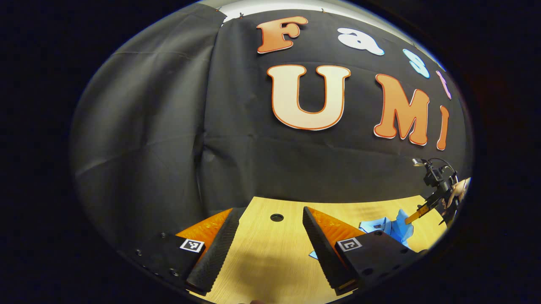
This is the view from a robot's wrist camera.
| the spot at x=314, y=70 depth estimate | 0.431 m |
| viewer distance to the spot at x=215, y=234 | 0.088 m |
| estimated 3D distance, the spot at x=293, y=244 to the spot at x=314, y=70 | 0.730 m |
